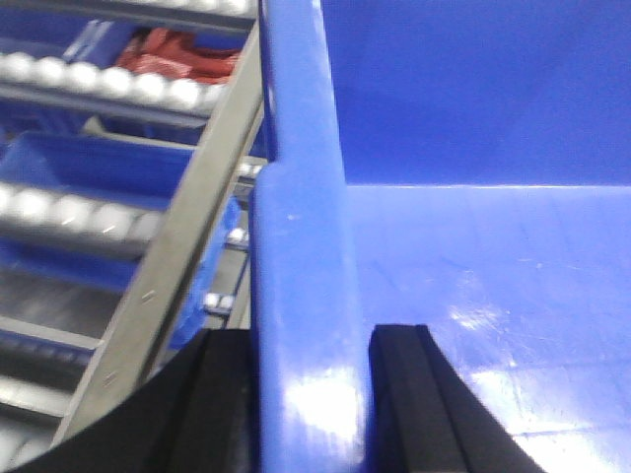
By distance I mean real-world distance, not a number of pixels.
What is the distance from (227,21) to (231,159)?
164 millimetres

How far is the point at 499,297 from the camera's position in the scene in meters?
0.29

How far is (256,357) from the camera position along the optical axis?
0.09m

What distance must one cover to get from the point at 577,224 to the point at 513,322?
8.9 cm

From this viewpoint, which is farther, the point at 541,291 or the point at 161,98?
the point at 161,98

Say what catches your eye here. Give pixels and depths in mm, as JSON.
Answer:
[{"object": "blue bin", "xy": [493, 286], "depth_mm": 298}, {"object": "roller rack", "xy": [168, 246], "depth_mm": 352}]

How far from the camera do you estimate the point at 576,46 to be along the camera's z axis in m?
0.24

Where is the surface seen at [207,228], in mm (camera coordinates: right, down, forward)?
(-83, 10, 421)

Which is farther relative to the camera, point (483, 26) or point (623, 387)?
point (623, 387)

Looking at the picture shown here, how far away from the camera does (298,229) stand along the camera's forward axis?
0.328 feet

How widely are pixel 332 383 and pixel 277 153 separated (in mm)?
52

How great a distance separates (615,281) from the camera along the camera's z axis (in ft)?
1.01

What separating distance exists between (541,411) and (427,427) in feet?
0.78

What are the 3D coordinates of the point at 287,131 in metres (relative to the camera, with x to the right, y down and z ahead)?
(-0.004, -0.019, 0.111)

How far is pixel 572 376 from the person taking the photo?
0.27m

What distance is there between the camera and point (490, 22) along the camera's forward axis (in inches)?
8.74

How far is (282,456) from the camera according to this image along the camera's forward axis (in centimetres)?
7.6

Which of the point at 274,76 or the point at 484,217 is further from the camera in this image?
the point at 484,217
